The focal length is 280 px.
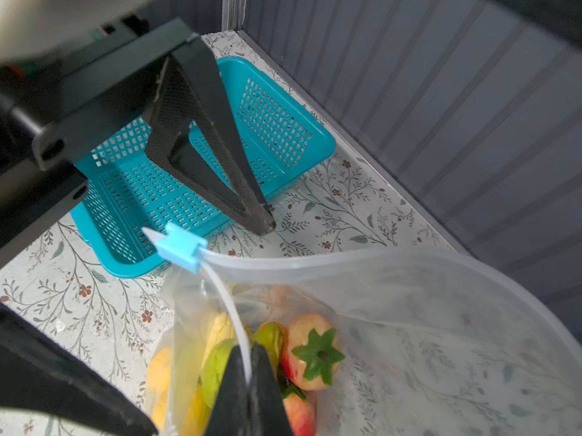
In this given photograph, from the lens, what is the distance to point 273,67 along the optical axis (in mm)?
698

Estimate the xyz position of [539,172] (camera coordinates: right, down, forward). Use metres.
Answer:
(0.332, -0.060, 0.433)

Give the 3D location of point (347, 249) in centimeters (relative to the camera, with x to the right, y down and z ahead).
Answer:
(8.4, 4.6, 46.9)

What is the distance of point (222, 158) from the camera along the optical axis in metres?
0.115

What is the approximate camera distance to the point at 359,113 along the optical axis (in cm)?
60.6

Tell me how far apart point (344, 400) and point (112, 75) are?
39.0 cm

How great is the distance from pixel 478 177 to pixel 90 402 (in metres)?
0.557

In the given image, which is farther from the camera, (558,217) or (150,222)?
(558,217)

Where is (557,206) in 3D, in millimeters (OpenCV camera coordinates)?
(353, -16, 435)

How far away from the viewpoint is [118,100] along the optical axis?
0.088m

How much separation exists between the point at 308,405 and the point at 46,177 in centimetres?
25.8

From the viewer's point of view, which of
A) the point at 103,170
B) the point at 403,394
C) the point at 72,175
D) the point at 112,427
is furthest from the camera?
the point at 103,170

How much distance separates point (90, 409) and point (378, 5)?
0.604 m

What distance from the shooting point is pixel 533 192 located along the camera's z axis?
1.470 ft

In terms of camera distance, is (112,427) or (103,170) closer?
(112,427)

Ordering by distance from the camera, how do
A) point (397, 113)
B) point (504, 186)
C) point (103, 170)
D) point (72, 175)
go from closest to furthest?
point (72, 175)
point (103, 170)
point (504, 186)
point (397, 113)

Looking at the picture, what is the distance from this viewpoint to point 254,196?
12.2 centimetres

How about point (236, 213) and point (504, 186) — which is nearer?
point (236, 213)

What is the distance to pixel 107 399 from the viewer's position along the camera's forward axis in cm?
7.2

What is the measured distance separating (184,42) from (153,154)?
6.1 centimetres

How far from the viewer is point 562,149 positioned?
406mm

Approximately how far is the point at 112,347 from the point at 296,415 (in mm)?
226

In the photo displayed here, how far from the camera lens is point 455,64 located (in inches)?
17.58
